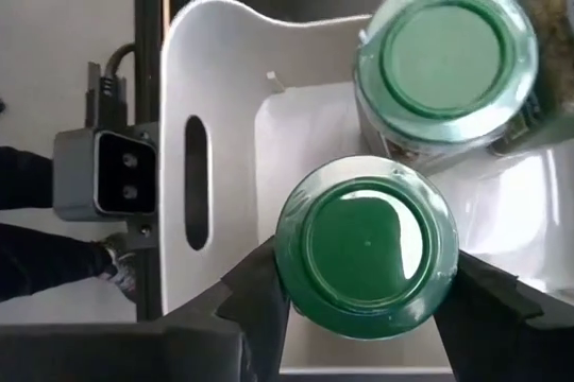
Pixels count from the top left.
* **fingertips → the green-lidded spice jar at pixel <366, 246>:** 2.8 centimetres.
